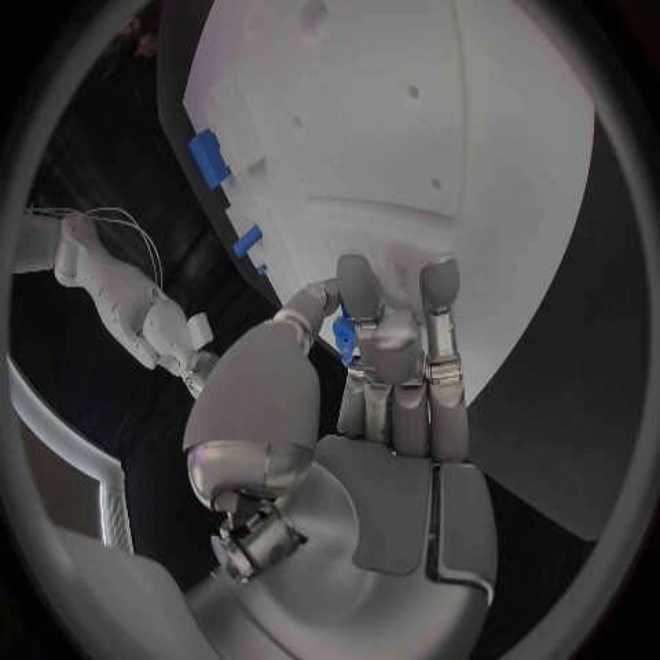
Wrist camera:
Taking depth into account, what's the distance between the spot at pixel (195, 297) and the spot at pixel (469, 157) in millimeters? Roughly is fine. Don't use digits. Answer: one thousand four hundred sixty-nine millimetres
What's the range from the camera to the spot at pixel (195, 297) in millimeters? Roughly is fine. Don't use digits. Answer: one thousand one hundred one millimetres
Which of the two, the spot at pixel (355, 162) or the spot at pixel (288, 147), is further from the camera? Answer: the spot at pixel (288, 147)
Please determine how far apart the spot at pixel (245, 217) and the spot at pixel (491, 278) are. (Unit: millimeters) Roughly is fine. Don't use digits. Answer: two hundred seventy millimetres
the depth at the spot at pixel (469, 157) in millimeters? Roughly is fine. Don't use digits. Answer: fifty-three millimetres
